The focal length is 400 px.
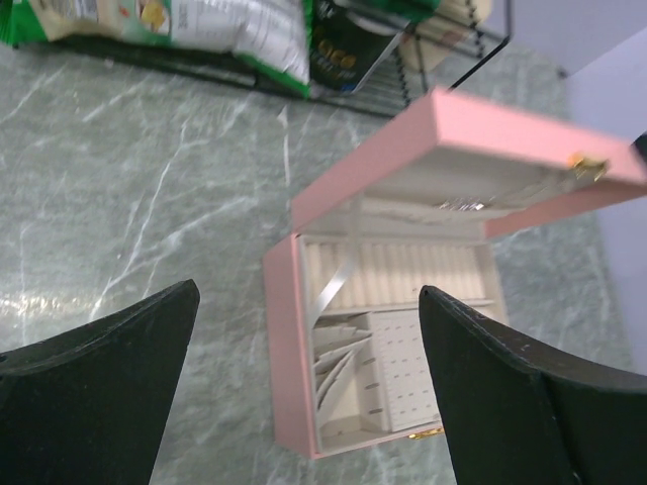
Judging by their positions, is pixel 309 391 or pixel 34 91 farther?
pixel 34 91

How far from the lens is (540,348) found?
0.286ft

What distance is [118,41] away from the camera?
1.231 ft

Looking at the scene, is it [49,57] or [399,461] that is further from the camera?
[399,461]

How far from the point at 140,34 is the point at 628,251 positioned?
801 mm

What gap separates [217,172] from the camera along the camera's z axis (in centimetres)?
39.2

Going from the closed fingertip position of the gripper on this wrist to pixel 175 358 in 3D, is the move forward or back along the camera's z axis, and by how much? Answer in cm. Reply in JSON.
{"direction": "back", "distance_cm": 2.0}

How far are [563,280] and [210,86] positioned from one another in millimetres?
572

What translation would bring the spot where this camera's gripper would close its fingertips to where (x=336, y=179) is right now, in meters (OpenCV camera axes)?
(0.015, -0.062, 0.117)

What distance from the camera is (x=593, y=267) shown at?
0.66 metres

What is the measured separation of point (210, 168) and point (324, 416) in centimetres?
25.2

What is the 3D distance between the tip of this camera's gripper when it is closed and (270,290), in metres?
0.22

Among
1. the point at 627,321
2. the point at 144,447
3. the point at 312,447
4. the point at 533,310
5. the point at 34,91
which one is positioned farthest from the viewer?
the point at 627,321

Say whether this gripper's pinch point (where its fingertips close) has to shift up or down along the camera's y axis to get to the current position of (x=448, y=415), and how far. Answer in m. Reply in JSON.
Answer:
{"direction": "down", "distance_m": 0.032}

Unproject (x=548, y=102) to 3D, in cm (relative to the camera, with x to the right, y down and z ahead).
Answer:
(42.5, -26.7, 73.4)

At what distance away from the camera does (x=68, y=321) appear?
302 mm

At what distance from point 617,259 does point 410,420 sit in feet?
1.99

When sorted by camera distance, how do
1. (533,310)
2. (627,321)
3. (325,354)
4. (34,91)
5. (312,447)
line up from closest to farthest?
(312,447) → (325,354) → (34,91) → (533,310) → (627,321)

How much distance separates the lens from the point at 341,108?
489 millimetres

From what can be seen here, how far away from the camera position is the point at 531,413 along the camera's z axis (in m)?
0.07

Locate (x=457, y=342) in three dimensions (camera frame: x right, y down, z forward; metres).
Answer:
(0.037, 0.026, 0.107)

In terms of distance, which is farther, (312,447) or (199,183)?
(199,183)

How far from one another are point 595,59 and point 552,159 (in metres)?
0.76

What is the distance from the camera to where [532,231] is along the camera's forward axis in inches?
23.76

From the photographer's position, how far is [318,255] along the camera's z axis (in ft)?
1.11

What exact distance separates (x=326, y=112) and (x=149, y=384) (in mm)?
420

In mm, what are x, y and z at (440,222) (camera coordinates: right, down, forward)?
(112, -21, 374)
